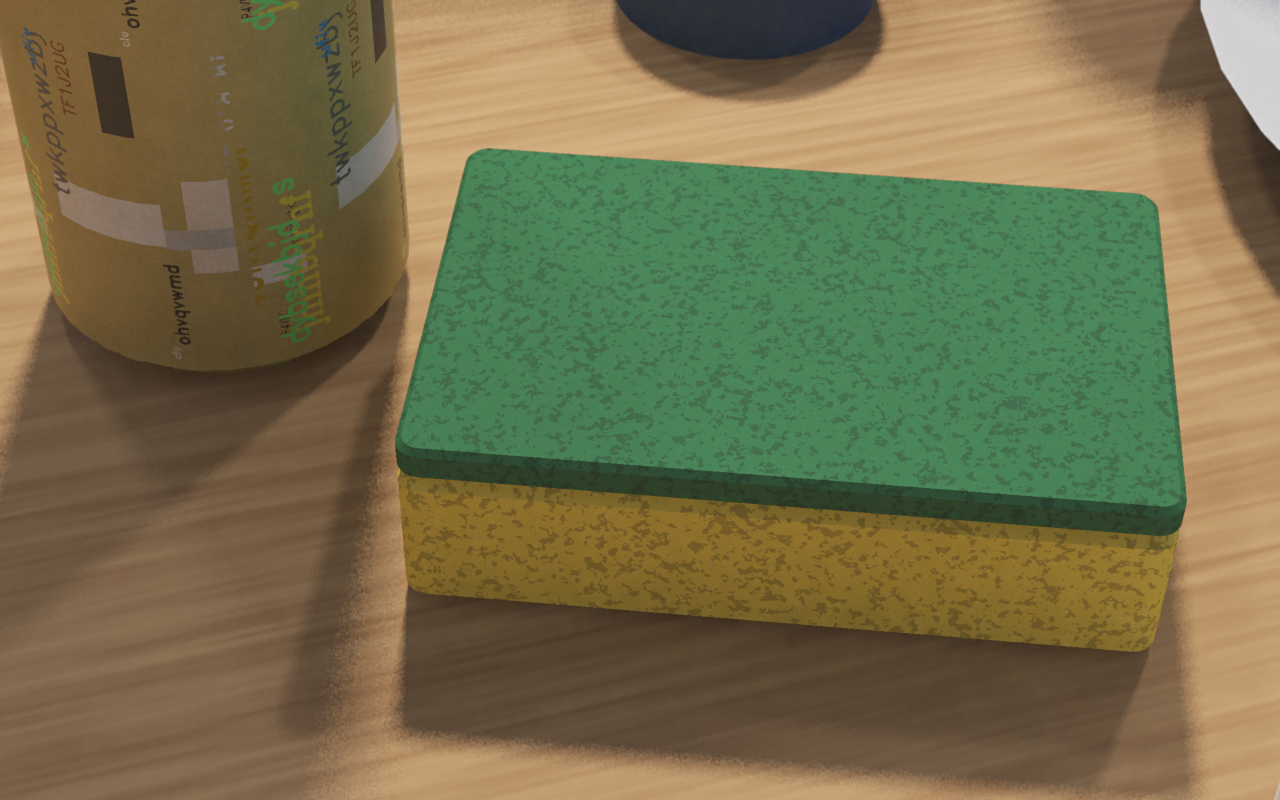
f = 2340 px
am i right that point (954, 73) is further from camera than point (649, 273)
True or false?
true
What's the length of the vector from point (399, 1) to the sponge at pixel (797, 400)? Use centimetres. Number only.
17.3
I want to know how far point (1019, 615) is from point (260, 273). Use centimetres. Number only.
13.2
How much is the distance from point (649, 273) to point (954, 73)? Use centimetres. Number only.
12.2
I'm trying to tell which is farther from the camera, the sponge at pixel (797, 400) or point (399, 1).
point (399, 1)
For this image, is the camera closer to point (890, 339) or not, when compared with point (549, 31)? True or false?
true
